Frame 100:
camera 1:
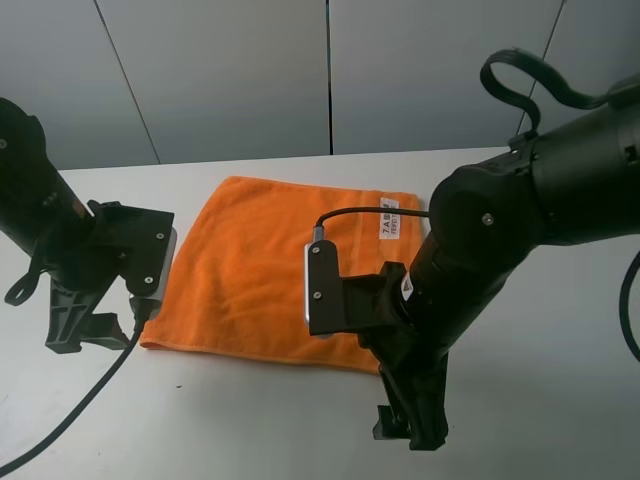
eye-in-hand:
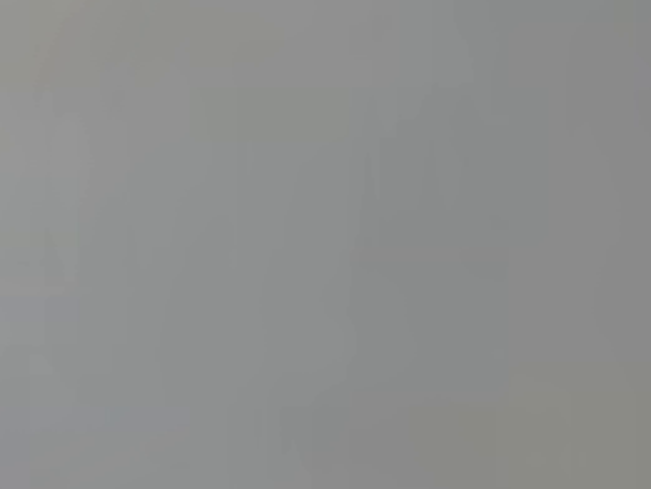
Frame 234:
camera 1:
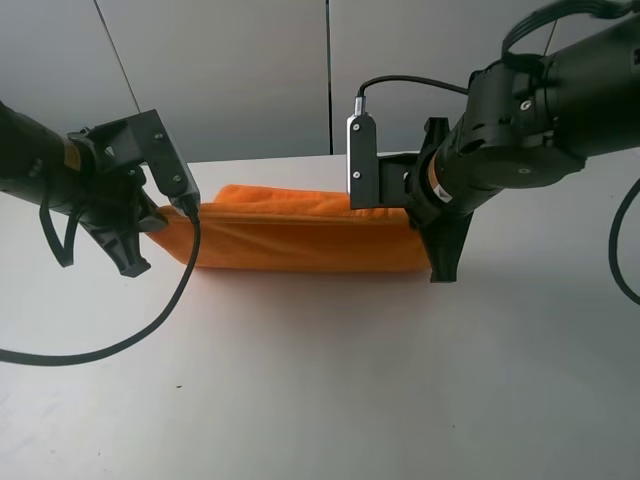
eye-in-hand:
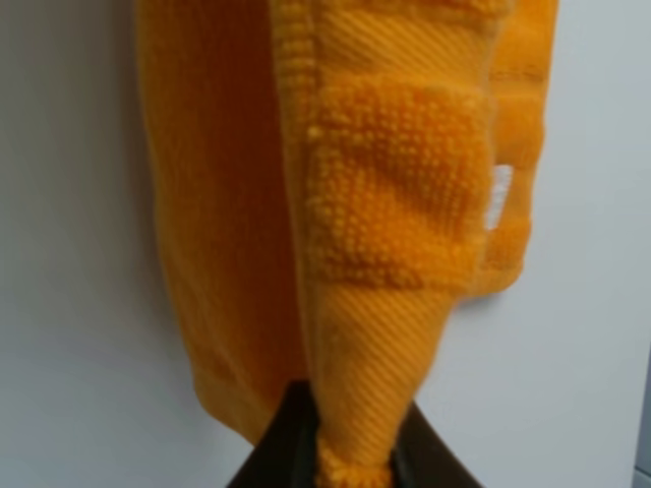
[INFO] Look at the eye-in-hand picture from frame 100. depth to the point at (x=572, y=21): 6.6 in
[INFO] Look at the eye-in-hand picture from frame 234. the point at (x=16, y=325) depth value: 7.6 in
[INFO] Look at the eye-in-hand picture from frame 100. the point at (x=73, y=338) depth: 6.7 in
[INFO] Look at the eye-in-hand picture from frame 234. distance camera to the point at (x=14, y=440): 8.0 in
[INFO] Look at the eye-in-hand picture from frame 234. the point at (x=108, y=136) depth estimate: 7.2 in
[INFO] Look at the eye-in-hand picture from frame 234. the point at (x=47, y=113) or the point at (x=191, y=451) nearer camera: The point at (x=47, y=113)
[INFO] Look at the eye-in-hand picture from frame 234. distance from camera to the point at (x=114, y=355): 8.3 in
